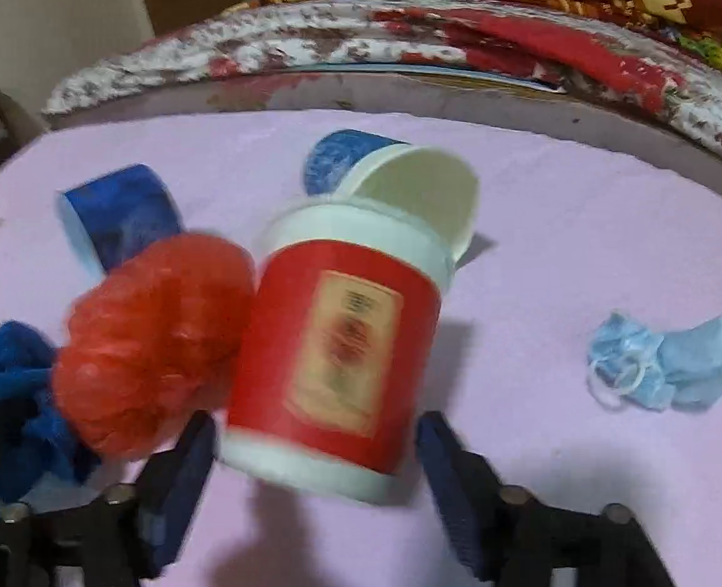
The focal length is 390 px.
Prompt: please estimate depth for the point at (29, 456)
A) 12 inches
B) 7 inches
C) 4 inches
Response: C) 4 inches

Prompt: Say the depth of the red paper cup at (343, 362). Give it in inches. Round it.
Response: 4 inches.

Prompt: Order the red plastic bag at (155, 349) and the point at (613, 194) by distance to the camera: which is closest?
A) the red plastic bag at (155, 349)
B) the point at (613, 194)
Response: A) the red plastic bag at (155, 349)

